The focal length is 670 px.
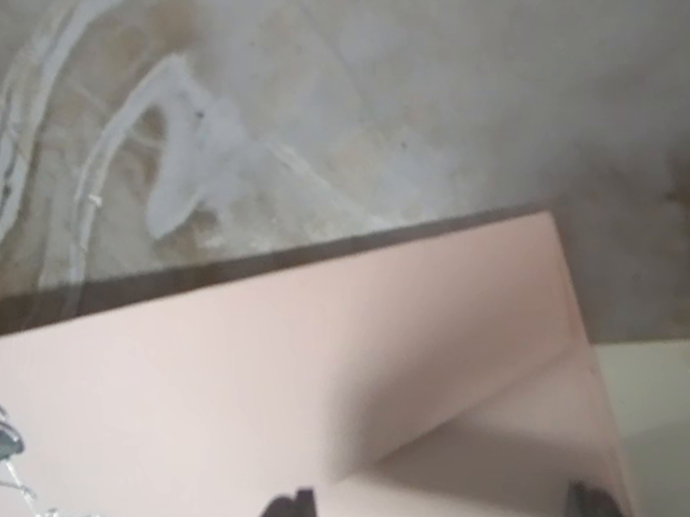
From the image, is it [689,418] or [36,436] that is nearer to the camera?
[689,418]

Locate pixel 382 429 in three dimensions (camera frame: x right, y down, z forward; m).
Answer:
(0.007, 0.024, 0.109)

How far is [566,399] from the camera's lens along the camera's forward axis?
0.092m

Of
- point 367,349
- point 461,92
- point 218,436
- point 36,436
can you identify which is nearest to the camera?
point 461,92

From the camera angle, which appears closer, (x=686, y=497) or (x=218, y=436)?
(x=686, y=497)

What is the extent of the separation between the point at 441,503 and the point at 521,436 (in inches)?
0.73

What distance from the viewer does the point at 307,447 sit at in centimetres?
11.7

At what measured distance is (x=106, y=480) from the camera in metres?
0.143

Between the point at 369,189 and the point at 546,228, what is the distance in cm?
2.5

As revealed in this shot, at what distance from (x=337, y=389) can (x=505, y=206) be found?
0.041 metres

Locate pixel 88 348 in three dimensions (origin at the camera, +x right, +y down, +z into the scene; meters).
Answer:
(-0.045, 0.014, 0.133)

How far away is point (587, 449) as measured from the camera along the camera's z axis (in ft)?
0.308

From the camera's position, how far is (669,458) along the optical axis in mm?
89

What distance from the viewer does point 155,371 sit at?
5.01 inches

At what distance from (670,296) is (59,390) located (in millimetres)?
112

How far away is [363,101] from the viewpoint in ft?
0.296

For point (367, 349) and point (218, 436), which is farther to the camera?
point (218, 436)

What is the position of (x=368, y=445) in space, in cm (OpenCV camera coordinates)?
(0.5, 2.6, 11.1)

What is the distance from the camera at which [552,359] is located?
0.091 meters

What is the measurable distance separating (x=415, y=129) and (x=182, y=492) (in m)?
0.081

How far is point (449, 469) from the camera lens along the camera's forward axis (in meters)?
0.106

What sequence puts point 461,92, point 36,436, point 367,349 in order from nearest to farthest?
point 461,92 → point 367,349 → point 36,436
